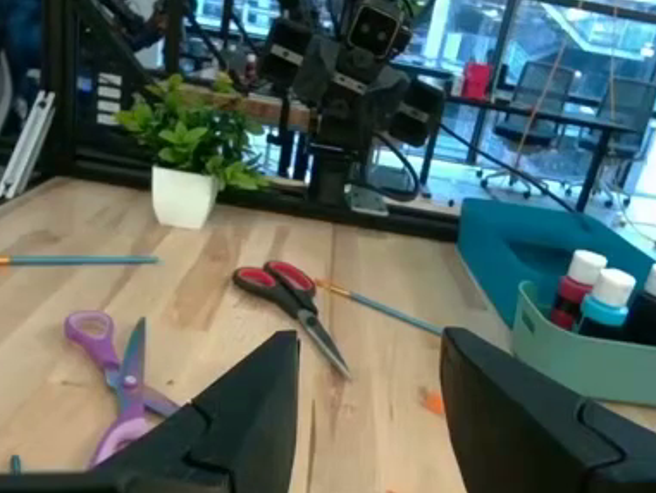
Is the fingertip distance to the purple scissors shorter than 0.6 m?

yes

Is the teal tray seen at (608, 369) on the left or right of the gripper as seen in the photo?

right

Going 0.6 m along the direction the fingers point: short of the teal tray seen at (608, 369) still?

no

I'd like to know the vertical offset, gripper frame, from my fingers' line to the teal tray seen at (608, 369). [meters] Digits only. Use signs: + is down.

0.172

